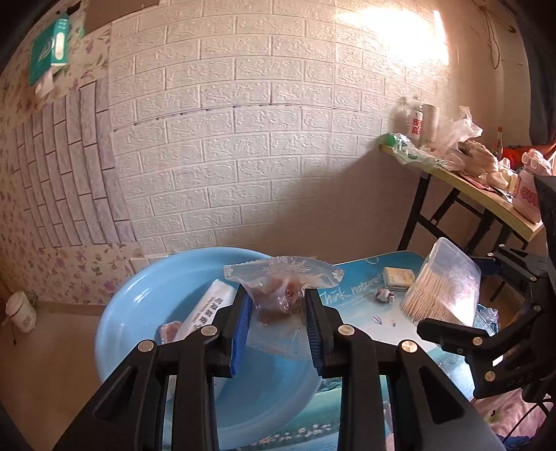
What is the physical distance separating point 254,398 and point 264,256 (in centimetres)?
18.2

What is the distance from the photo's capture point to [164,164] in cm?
55.1

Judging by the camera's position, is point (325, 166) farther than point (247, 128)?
Yes

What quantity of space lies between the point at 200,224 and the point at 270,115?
0.415 m

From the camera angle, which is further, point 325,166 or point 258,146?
point 325,166

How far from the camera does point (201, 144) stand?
1.795ft

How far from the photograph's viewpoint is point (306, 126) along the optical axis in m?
0.580

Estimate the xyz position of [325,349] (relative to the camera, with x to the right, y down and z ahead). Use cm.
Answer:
(1.8, 4.2, 7.0)

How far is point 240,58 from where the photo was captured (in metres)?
0.428

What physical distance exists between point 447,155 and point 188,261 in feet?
2.468

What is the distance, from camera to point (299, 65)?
18.40 inches

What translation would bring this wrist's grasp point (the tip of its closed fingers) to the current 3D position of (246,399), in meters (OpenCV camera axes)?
(-0.035, 0.155, 0.061)

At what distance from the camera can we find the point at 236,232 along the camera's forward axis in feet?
2.396

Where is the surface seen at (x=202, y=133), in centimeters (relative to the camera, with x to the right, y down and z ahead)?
(-21.4, -28.9, 53.1)

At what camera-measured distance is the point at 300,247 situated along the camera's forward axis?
2.700 feet

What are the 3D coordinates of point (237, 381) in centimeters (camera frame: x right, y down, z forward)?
(-4.9, 18.0, 21.4)

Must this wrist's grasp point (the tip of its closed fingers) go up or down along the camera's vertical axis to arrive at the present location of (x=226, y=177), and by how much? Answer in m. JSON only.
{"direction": "up", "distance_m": 0.210}

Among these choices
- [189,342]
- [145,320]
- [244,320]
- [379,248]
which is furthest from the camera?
[379,248]

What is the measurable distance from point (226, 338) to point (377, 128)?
0.775 m

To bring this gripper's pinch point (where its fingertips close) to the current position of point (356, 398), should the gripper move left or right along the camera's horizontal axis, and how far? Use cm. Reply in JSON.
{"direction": "right", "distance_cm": 2.2}

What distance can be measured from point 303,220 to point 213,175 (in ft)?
1.138

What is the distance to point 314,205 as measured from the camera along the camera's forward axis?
735mm

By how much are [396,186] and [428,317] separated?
79.2 cm

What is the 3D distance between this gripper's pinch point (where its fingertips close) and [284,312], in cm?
2.0

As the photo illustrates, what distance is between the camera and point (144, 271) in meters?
0.248

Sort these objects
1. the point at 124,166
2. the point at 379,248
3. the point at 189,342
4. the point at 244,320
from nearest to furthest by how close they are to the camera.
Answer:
the point at 189,342 < the point at 244,320 < the point at 124,166 < the point at 379,248

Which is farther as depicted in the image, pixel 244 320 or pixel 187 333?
pixel 187 333
